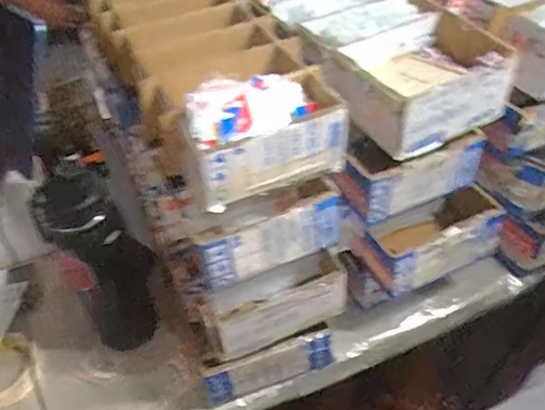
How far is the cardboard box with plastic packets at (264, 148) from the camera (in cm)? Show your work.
Edges: (181, 128), (348, 128)
Physical size ≈ 16.6 cm
Size in pixels = 348 − 181 = 167 px
Focal length ≈ 540 px
Depth = focal length × physical size / size in pixels = 540 × 16.6 / 167 = 53.7 cm
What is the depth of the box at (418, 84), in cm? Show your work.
Edges: (322, 67), (514, 67)
Physical size ≈ 21.6 cm
Size in pixels = 514 − 322 = 192 px
Depth = focal length × physical size / size in pixels = 540 × 21.6 / 192 = 60.8 cm
